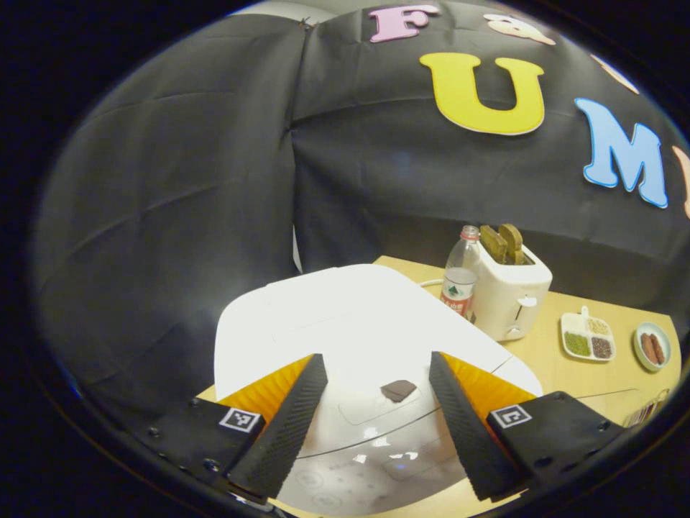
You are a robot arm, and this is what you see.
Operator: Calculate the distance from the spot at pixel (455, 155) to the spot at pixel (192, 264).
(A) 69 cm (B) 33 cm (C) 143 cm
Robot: A
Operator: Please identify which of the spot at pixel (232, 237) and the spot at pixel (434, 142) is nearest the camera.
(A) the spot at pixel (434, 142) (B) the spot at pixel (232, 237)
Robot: A
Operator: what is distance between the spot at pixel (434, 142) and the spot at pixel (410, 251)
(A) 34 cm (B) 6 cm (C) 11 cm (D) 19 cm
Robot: A
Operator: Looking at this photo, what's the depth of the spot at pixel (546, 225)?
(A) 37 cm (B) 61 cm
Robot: A
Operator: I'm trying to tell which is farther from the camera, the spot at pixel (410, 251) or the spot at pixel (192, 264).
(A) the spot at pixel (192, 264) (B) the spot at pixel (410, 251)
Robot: B
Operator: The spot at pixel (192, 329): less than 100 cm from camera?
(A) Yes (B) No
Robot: A
